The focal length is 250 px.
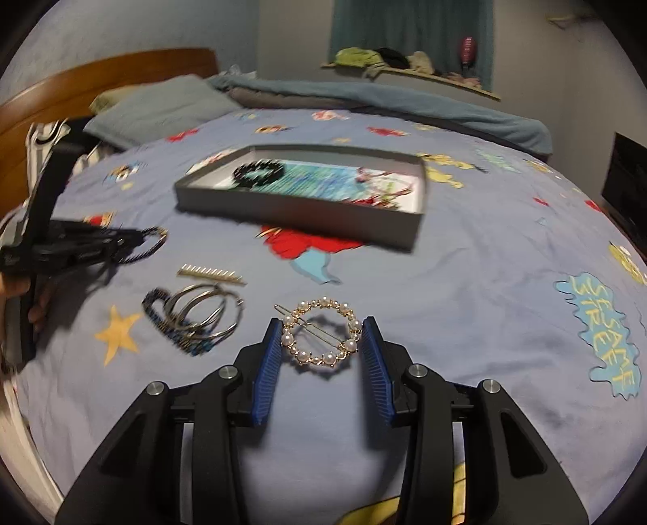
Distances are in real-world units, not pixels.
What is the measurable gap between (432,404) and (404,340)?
0.238 feet

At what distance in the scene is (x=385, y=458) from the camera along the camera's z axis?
0.267 feet

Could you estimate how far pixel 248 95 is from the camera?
3.377ft

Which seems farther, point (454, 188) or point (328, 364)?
point (454, 188)

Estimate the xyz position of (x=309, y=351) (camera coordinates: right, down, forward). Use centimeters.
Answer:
(-0.6, 4.5, 12.4)

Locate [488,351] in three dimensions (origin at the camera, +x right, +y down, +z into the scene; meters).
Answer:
(0.102, 0.053, 0.119)

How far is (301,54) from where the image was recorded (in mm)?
1690

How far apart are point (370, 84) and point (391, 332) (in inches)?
47.31

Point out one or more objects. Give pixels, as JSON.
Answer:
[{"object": "pearl ring clip", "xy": [322, 337]}]

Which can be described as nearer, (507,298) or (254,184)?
(507,298)

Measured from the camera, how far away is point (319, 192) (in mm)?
299

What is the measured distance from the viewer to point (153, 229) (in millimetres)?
246

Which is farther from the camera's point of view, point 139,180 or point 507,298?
point 139,180

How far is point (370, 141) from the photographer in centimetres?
54.6

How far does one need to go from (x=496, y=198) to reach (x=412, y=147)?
10.84 inches

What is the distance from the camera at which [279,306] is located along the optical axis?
0.508ft

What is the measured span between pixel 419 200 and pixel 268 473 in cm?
28.0

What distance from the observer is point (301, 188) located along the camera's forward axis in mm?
309
